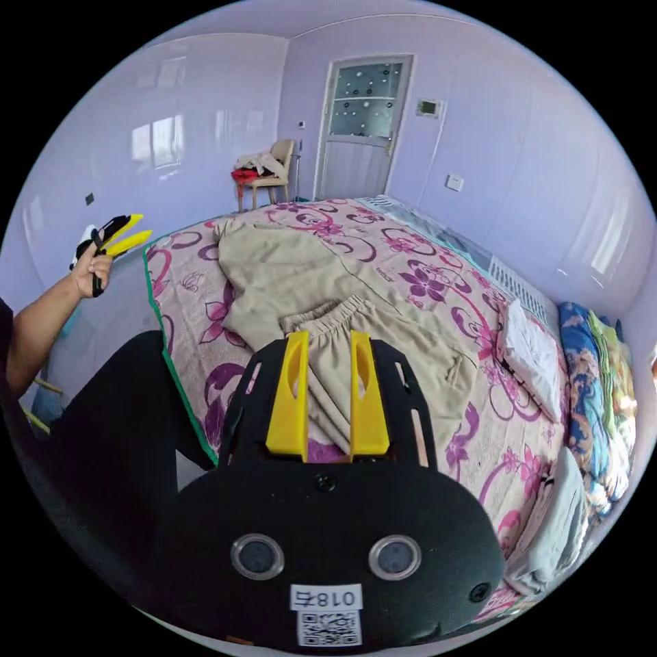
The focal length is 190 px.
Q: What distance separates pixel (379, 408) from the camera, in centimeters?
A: Approx. 7.2cm.
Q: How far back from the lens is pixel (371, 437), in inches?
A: Approx. 2.4in.
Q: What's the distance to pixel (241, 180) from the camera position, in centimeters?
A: Approx. 162.3cm.
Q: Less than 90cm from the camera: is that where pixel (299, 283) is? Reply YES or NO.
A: YES.
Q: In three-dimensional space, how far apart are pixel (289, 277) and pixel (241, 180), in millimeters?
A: Approx. 2235mm.
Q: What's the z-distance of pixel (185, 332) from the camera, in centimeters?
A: Approx. 30.3cm.
